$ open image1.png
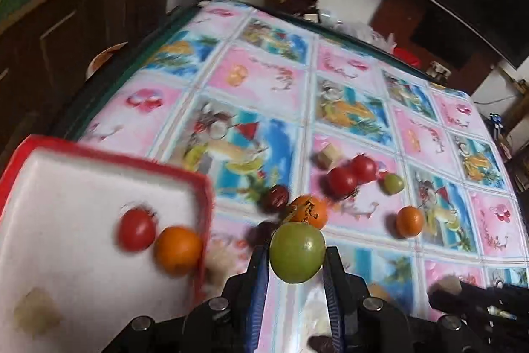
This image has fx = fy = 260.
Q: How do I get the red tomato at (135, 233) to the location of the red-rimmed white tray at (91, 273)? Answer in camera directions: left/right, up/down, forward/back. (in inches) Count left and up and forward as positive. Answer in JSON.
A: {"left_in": 1.6, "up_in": -1.3, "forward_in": -0.5}
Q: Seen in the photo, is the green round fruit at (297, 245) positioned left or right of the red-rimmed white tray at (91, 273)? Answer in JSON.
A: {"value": "right"}
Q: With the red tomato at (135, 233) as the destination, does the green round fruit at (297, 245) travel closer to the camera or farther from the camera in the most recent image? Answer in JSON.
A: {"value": "farther"}
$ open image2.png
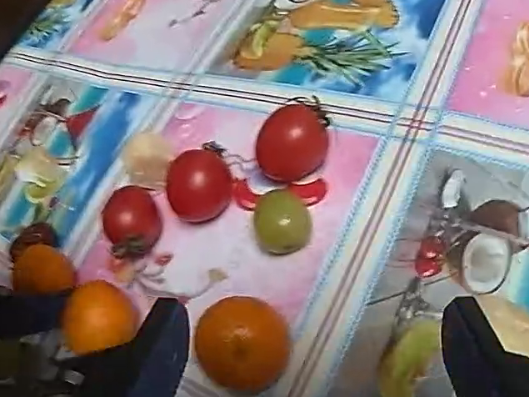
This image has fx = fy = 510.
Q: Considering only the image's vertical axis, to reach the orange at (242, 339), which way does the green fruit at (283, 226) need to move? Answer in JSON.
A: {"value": "down"}
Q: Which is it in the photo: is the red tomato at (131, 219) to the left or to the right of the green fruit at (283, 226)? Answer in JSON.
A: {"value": "left"}
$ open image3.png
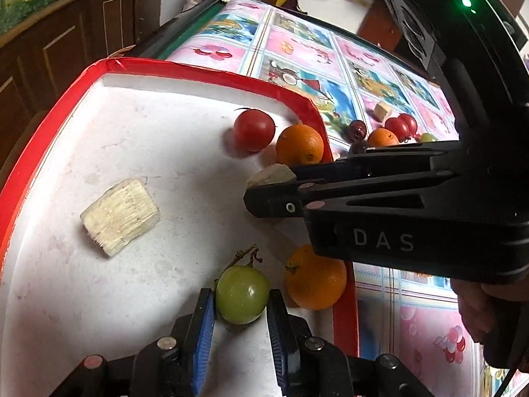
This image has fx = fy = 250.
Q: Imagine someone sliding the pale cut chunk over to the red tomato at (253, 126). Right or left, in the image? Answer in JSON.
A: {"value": "right"}
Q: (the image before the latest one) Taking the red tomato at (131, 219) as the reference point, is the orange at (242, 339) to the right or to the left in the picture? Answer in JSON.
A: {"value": "right"}
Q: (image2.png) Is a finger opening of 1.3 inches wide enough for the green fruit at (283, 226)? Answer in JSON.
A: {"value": true}
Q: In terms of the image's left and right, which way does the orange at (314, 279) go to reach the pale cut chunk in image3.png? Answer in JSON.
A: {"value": "left"}
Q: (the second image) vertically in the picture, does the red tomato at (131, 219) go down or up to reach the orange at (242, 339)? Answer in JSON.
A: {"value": "down"}
